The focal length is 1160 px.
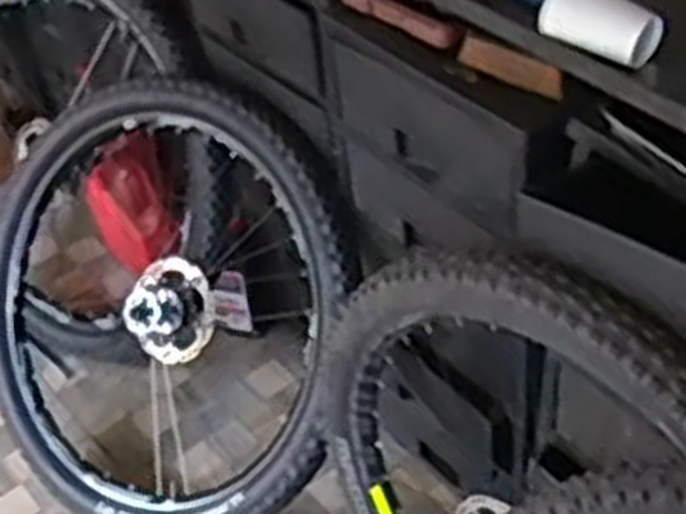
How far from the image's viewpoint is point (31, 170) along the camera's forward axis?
1794 millimetres

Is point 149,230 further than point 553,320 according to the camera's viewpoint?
Yes

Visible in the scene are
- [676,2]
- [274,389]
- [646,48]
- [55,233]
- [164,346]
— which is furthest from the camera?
[55,233]

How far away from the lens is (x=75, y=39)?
227.1cm

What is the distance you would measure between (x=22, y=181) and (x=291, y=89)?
483 millimetres

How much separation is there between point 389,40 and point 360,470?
549 millimetres

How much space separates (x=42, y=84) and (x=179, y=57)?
892 millimetres

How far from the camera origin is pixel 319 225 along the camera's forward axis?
1565 millimetres

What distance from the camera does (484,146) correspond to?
1.246m

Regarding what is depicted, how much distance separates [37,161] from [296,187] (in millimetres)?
475

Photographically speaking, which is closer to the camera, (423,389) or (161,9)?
(423,389)

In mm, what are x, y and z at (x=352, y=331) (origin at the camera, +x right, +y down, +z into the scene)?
(12, 87, 1363)

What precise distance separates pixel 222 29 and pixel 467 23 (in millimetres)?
571

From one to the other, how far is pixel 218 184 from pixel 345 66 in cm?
42.9

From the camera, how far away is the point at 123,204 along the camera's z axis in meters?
2.057

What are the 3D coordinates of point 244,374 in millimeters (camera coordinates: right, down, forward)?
(-171, 203, 2012)

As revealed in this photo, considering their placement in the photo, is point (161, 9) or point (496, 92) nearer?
point (496, 92)

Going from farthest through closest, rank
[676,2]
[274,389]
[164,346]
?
1. [274,389]
2. [164,346]
3. [676,2]

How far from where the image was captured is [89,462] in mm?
1817

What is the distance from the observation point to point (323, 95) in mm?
1518

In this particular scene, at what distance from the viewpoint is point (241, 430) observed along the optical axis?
196.8cm

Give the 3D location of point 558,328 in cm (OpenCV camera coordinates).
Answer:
(20.1, 6.6, 108.7)

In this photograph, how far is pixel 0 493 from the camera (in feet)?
6.102
